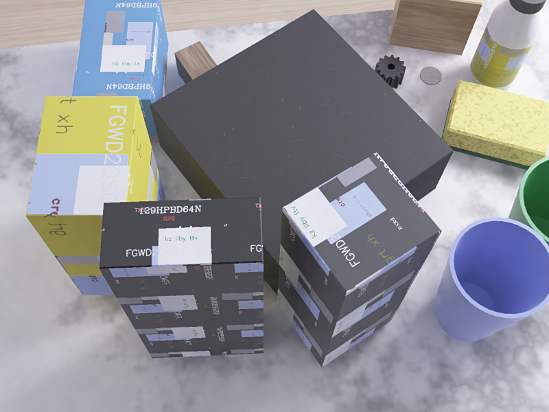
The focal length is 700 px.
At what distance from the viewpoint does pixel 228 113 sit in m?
0.602

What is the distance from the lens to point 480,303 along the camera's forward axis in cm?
60.1

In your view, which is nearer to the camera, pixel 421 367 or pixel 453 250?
pixel 453 250

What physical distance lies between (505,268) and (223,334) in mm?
233

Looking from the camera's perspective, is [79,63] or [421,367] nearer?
[421,367]

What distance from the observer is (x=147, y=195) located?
1.779ft

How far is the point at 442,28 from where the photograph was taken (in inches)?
27.14

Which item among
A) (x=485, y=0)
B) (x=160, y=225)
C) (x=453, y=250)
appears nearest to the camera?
(x=160, y=225)

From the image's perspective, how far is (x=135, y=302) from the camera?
1.472ft

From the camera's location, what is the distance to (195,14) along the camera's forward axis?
5.796ft

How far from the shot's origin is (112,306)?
0.599m

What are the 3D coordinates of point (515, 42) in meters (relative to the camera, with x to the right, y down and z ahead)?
(0.214, -0.145, 0.625)

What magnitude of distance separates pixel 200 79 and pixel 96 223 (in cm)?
19.9

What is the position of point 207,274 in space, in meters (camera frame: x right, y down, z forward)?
(-0.039, 0.040, 0.409)

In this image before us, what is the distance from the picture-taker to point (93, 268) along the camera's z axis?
54.6 cm

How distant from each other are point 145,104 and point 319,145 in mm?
157

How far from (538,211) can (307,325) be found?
0.807 ft
